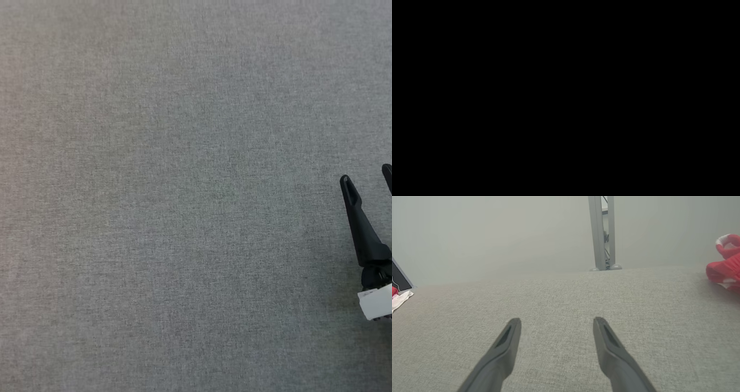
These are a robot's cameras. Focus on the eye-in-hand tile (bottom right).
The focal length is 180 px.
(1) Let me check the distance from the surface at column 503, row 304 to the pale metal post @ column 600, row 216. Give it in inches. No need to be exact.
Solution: 17 inches
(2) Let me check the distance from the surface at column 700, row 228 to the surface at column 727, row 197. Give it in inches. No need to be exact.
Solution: 4 inches
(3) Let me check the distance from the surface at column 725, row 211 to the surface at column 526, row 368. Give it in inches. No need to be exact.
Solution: 24 inches
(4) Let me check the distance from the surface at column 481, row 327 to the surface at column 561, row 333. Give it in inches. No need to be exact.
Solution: 4 inches
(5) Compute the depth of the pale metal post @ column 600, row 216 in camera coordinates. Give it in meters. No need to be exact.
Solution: 0.55 meters
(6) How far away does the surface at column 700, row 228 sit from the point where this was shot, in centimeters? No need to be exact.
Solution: 51 centimeters
